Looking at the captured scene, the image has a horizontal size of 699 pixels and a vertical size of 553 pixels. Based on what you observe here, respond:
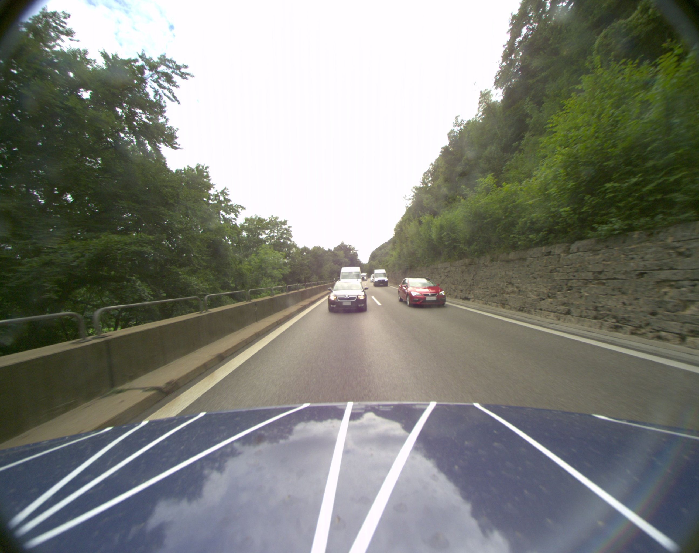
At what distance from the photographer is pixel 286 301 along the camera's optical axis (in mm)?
12097

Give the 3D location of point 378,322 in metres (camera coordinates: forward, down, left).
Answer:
(8.93, 1.57, -0.99)

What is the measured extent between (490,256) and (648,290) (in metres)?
6.71

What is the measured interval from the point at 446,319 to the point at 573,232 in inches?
179

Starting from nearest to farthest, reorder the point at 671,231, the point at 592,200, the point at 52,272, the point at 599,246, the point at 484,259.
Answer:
the point at 671,231, the point at 599,246, the point at 592,200, the point at 52,272, the point at 484,259

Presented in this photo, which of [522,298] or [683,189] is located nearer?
[683,189]

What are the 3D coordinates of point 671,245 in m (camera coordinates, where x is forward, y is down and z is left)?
(4.99, -0.68, -6.52)

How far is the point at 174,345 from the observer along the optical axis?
4.51 metres

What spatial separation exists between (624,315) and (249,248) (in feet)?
146

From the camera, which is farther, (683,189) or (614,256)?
(614,256)

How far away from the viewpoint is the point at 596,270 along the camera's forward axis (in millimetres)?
6420

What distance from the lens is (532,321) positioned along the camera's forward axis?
26.3 feet

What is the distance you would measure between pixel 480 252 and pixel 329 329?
9.46m

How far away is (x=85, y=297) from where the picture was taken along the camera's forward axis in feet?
82.3

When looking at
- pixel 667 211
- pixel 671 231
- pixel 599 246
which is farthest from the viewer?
pixel 599 246

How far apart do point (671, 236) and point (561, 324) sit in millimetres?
3008

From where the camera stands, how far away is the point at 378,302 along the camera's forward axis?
1579 centimetres

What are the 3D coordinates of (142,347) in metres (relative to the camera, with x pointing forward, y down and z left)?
(3.83, 1.06, 3.26)

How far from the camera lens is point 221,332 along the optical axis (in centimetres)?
609

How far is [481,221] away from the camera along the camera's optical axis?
11.8m

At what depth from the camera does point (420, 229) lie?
2286 centimetres

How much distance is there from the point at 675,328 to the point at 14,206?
18413 mm

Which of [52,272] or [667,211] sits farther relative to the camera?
[52,272]
